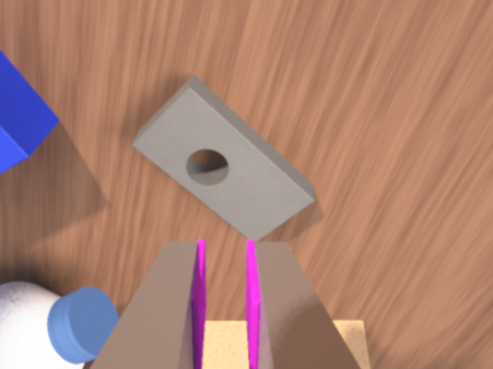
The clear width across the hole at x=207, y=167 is 1.6 cm.
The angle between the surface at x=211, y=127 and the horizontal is 0 deg.
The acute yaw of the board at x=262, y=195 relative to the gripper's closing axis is 44 deg.
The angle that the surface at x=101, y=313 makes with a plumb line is 0 deg.
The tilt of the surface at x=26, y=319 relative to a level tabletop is 79 deg.
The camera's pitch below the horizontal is 56 deg.
